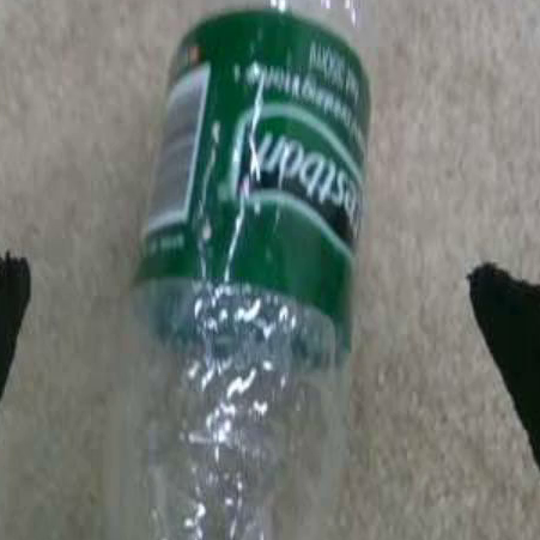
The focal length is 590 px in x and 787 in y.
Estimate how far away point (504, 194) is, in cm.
21.1
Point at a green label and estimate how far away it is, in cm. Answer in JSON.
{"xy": [260, 180], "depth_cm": 12.8}
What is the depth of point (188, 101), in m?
0.14
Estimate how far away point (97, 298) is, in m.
0.18
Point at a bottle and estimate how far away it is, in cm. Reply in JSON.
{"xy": [228, 440], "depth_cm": 12.7}
